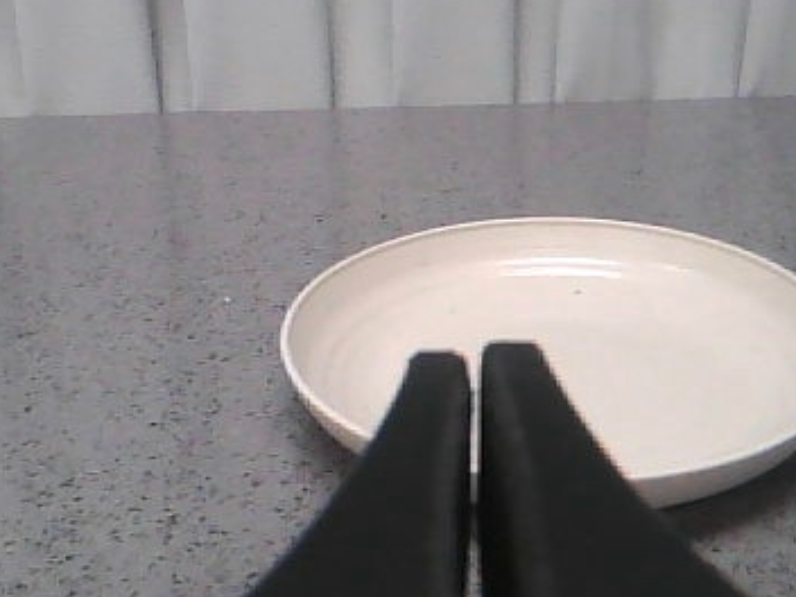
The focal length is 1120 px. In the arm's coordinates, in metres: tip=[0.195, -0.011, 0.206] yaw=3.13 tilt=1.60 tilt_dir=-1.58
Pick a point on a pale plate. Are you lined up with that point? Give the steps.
Pale plate: pixel (704, 362)
Spot straight below the gripper: below the picture
Gap right in the picture ≈ 0.088 m
Gap up in the picture ≈ 0.256 m
Picture right, in the arm's axes = (cos(yaw), sin(yaw)) = (cos(3.13), sin(3.13)) = (-1.000, 0.012)
Picture up, in the arm's axes = (-sin(yaw), cos(yaw)) = (-0.012, -1.000)
Move = gap right * picture right + gap up * picture up = 0.088 * (-1.000, 0.012) + 0.256 * (-0.012, -1.000) = (-0.091, -0.255) m
Target = tip + move = (0.195, -0.011) + (-0.091, -0.255) = (0.104, -0.266) m
Distance to move = sqrt((-0.091)^2 + (-0.255)^2) = 0.271 m
Lined up (within 0.02 m)? 0.271 >= 0.02, so no
